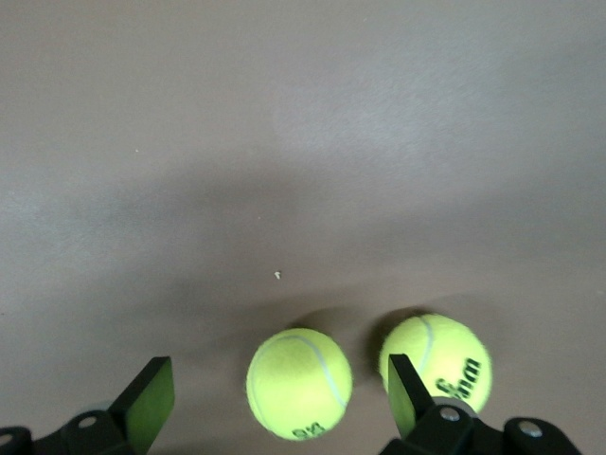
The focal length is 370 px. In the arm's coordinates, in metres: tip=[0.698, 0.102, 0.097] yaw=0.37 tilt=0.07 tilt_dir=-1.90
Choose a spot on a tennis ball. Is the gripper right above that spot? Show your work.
Tennis ball: pixel (299, 381)
Going straight down, the gripper lands at: (294, 289)
Offset right in the picture ~ 0.005 m
Offset up in the picture ~ -0.039 m
Picture right, in the arm's axes = (cos(yaw), sin(yaw)) = (cos(0.37), sin(0.37)) = (0.932, 0.362)
Picture up, in the arm's axes = (-sin(yaw), cos(yaw)) = (-0.362, 0.932)
Move = offset right * picture right + offset up * picture up = 0.005 * (0.932, 0.362) + (-0.039) * (-0.362, 0.932) = (0.019, -0.035) m
New position = tip + move = (0.698, 0.102) + (0.019, -0.035) = (0.717, 0.067) m
Distance to move = sqrt(0.019**2 + (-0.035)**2) = 0.040 m
Lined up (within 0.02 m)? 0.040 >= 0.02, so no
